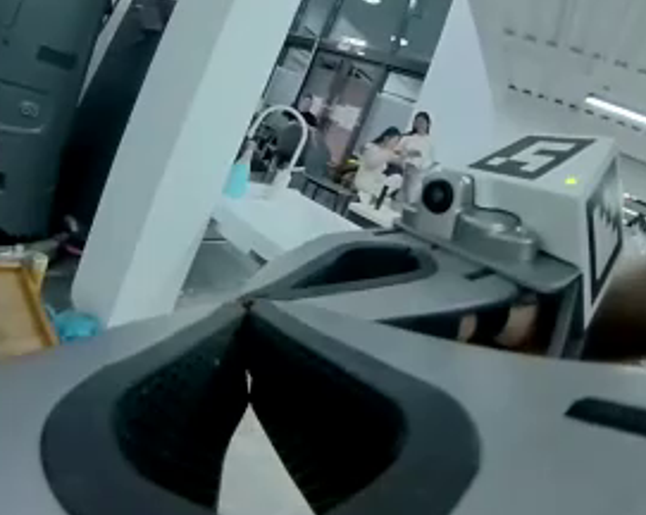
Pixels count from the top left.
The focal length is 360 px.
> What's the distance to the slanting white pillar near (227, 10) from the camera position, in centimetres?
63.9 centimetres.
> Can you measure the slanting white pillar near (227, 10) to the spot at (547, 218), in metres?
I get 0.773 metres.
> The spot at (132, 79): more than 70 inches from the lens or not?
no
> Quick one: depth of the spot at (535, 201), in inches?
Roughly 6.0 inches from the viewpoint.
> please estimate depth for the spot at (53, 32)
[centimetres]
It's 60.9 centimetres away.
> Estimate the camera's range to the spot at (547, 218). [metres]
Maybe 0.151 metres.
